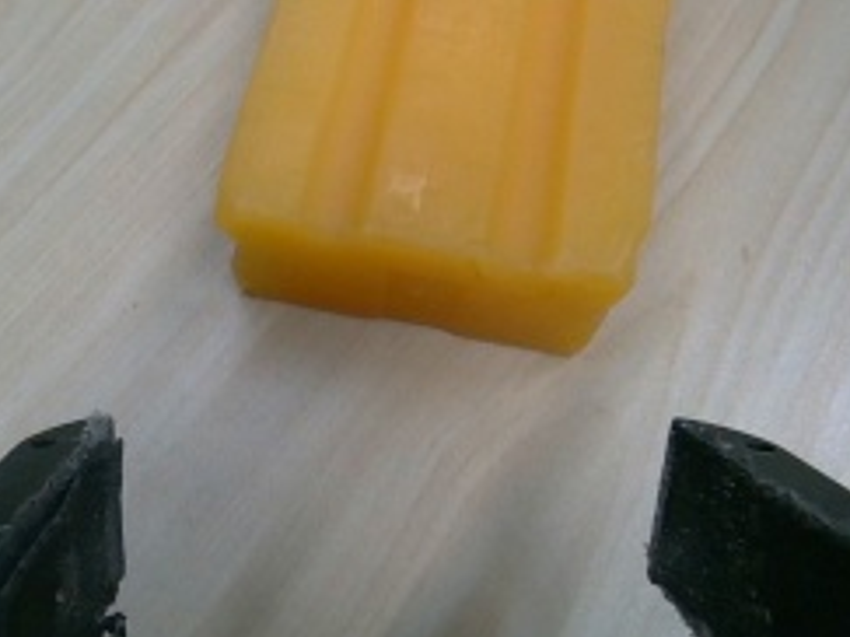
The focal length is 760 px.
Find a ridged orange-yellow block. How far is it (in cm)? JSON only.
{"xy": [438, 187], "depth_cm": 12.3}
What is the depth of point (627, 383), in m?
0.145
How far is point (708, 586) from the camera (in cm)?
8.8
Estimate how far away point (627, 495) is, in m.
0.138
